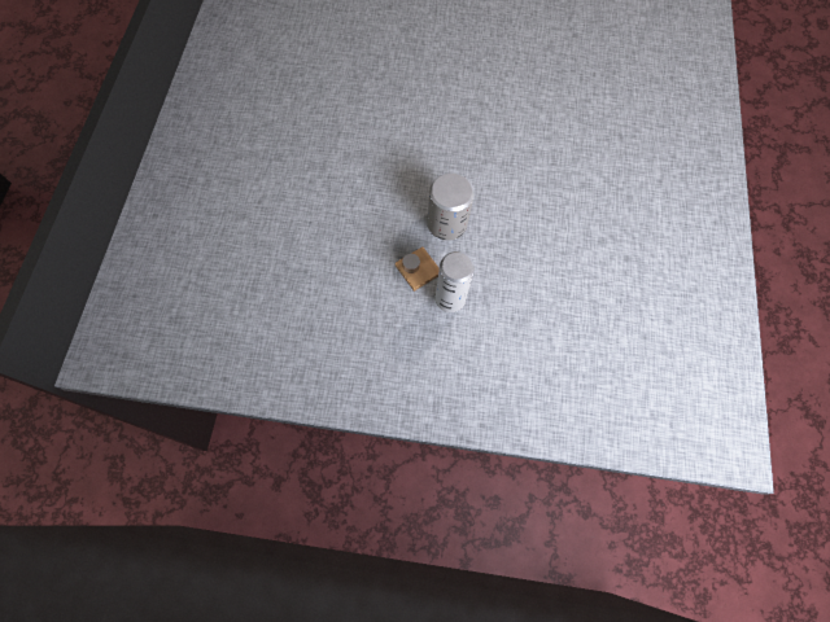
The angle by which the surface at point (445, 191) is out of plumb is 90 deg.
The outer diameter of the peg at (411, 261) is 3.0 cm.
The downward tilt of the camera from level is 69 deg.
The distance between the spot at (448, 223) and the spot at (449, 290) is 14.1 cm.
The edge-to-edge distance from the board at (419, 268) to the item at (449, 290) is 2.1 cm.
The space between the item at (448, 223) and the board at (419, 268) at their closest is 3.2 cm.
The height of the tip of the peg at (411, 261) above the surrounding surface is 1.7 cm.
